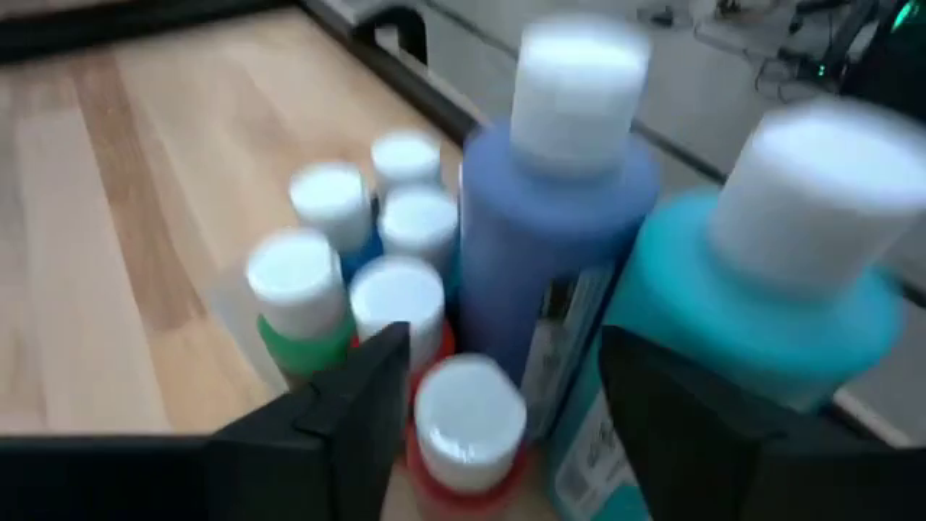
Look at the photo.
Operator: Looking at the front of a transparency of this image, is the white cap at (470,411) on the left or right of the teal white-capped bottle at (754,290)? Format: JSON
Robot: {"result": "left"}
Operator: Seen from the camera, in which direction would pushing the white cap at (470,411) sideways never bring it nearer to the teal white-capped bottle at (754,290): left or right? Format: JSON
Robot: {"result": "left"}
